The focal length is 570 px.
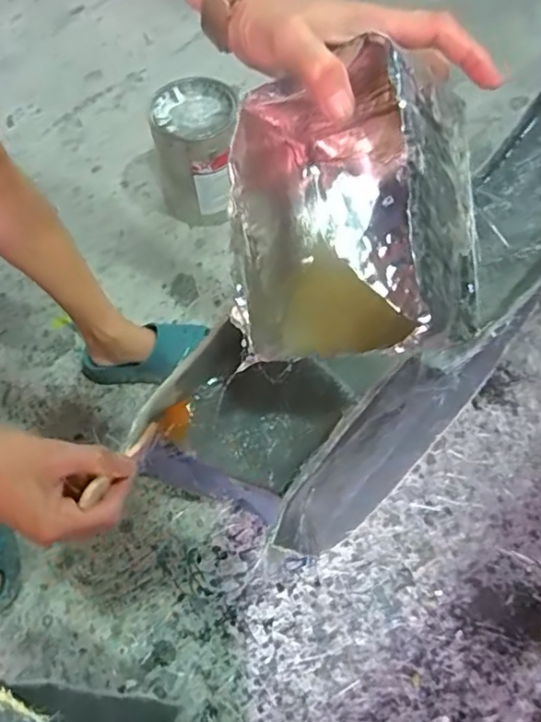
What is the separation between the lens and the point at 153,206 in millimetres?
1173

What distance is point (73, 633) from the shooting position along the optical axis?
771 millimetres

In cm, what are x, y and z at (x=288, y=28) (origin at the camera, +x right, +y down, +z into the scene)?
(0.9, -17.4, 30.7)

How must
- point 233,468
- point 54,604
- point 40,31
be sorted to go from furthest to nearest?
1. point 40,31
2. point 54,604
3. point 233,468

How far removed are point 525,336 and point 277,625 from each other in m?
0.64

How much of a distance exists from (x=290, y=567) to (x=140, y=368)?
0.40 metres

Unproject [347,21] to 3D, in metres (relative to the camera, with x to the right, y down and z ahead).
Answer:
(0.042, -0.187, 0.324)

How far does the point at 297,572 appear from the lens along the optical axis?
807mm

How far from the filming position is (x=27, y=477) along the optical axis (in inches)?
14.32

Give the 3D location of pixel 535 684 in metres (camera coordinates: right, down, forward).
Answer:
(0.350, 0.428, 0.728)

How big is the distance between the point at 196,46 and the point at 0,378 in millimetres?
966

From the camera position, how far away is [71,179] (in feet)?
4.03

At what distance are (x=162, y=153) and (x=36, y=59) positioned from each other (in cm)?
59.8

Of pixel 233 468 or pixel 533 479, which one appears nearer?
pixel 233 468

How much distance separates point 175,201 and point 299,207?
774mm

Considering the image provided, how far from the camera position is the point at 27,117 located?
130.2cm

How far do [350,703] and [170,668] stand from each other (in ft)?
0.81

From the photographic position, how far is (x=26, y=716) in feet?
1.10

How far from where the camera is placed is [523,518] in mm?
841

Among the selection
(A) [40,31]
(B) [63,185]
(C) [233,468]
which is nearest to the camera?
(C) [233,468]

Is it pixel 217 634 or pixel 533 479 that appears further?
pixel 533 479

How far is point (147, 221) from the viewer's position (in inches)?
45.39

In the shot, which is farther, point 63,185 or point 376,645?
point 63,185
